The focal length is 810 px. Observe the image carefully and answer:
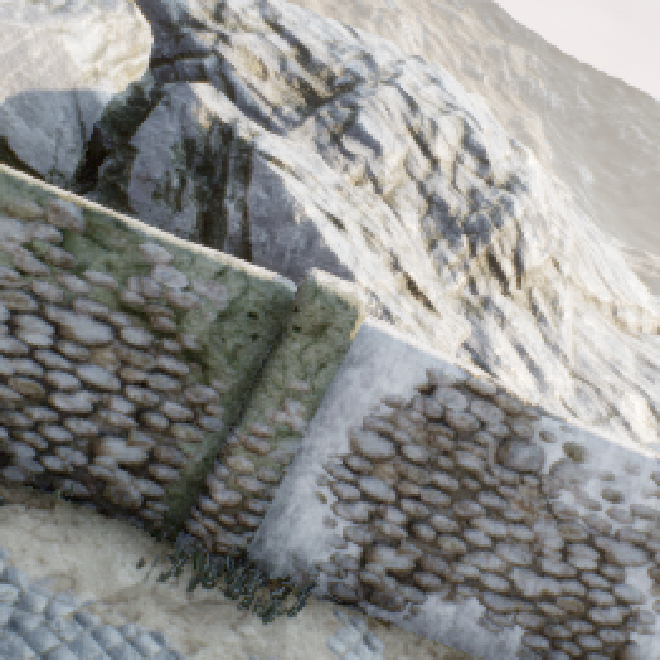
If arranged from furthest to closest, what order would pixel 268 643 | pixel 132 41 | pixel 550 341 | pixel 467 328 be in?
pixel 550 341 → pixel 467 328 → pixel 132 41 → pixel 268 643

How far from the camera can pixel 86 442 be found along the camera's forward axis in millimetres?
8760

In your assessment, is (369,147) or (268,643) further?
(369,147)

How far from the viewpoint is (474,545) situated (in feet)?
30.4

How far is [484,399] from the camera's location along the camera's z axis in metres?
8.72

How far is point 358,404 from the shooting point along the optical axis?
8680 millimetres

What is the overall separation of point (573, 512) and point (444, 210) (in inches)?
314

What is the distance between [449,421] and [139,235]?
3767 mm

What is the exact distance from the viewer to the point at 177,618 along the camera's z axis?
8136mm

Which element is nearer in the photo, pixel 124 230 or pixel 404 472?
pixel 124 230

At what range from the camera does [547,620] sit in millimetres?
9596

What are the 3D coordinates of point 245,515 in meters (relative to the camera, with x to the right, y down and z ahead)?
(-0.84, 1.87, 8.90)

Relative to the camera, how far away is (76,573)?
26.6ft

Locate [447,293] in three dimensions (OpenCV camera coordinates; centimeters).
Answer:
(214, -72, 1436)

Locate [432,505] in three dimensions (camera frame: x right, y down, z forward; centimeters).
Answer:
(115, 184, 909)

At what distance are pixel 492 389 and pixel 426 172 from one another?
868 centimetres

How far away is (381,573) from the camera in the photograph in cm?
933

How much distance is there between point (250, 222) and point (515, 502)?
15.4 ft

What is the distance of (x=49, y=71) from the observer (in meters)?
10.8

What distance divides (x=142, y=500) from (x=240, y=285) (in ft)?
8.37

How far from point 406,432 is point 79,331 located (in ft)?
11.6

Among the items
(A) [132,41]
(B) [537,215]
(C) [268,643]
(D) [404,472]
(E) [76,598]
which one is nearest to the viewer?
(E) [76,598]
